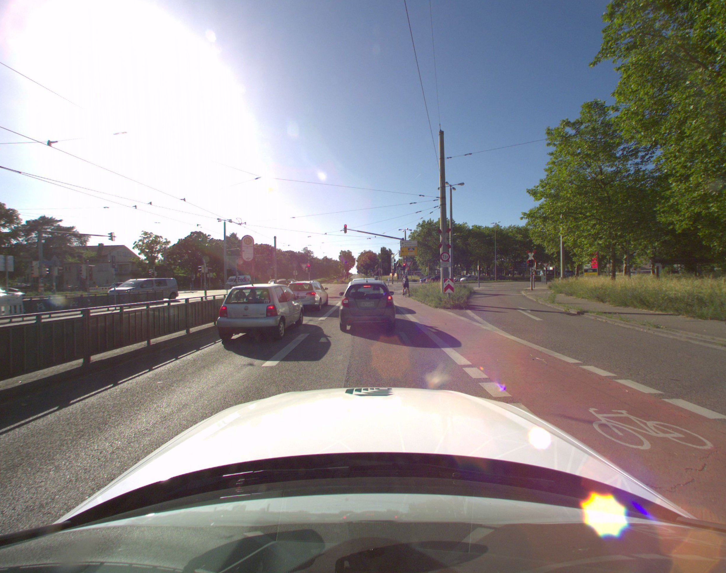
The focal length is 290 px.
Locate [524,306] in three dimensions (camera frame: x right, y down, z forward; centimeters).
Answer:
(847, 102, 1495)

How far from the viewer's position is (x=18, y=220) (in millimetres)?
61625

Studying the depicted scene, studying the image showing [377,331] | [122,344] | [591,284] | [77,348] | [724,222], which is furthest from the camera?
[724,222]

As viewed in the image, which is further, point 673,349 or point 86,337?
point 673,349

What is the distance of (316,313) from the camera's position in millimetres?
13026

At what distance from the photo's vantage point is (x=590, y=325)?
9057mm

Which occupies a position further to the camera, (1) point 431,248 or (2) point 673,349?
(1) point 431,248

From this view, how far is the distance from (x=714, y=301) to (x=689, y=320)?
0.83 m

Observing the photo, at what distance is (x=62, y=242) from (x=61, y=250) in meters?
3.84

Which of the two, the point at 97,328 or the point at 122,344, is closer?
the point at 97,328

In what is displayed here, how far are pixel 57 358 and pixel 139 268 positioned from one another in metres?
76.7

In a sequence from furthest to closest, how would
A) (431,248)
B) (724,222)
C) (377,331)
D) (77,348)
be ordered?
(431,248) → (724,222) → (377,331) → (77,348)

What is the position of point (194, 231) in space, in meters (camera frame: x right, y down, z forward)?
(-40.17, -12.94, 67.92)

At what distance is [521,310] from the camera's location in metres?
13.3

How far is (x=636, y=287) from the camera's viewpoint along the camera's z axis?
12.8 meters

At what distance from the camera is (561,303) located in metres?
14.4

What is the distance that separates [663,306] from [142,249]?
81.1m

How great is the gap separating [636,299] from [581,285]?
10469mm

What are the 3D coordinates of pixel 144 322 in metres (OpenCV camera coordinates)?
(-4.93, 0.79, 6.50)

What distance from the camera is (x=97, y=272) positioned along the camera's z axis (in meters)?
67.5

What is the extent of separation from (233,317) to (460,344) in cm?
550

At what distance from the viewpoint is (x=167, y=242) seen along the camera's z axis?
67865 millimetres

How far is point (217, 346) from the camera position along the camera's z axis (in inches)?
263
